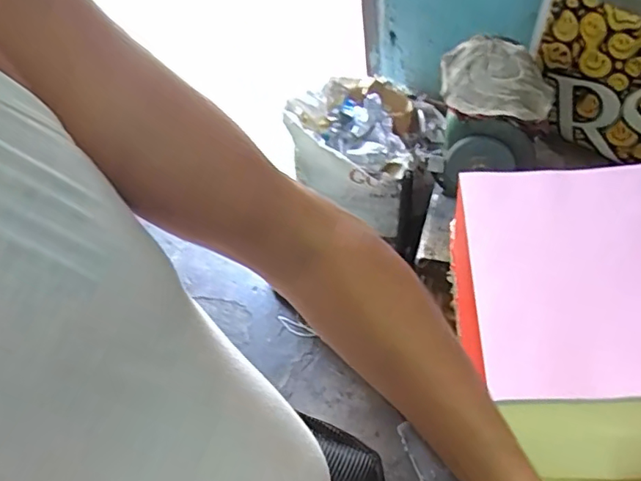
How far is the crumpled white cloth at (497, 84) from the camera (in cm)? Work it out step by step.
Edge pixels: (439, 91), (554, 90)
Physical size ≈ 18.7 cm
Size in the image = sqrt((554 - 439)^2 + (91 - 90)^2) = 115 px
Focal length ≈ 560 px
Depth = focal length * physical size / size in the image = 560 * 18.7 / 115 = 91.1 cm
